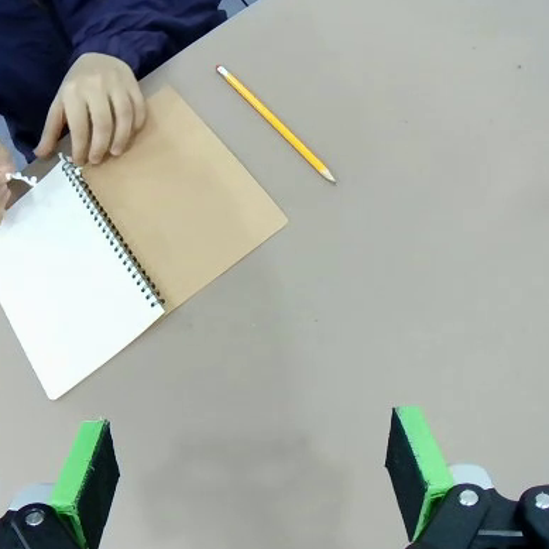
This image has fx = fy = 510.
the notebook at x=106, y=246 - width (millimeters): 279
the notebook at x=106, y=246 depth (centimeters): 48.9
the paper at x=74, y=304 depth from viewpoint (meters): 0.483
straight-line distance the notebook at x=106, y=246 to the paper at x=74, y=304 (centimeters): 6.4
